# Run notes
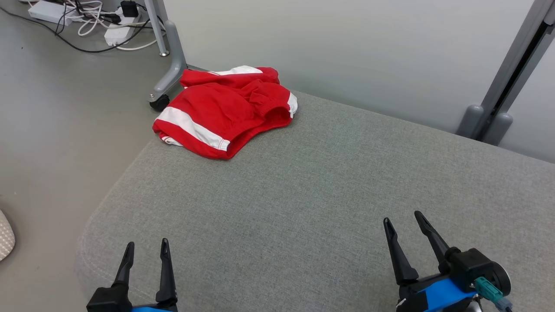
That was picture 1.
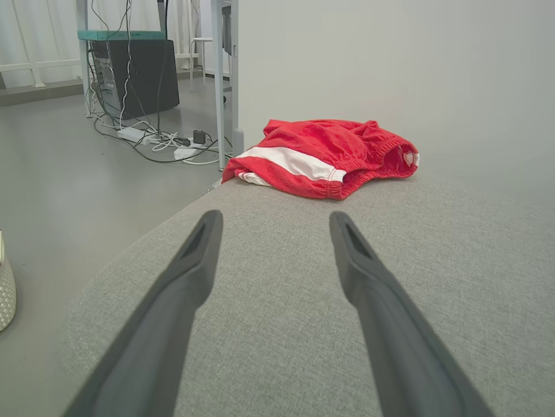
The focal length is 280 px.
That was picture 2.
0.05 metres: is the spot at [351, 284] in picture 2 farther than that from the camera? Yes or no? yes
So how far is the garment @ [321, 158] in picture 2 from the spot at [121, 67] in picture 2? 1.771 metres
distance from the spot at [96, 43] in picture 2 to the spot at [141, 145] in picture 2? 0.684 metres
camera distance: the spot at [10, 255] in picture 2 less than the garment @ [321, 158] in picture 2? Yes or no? no
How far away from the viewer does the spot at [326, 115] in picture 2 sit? 0.842 metres
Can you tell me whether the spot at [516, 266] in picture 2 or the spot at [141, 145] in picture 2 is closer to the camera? the spot at [516, 266] in picture 2
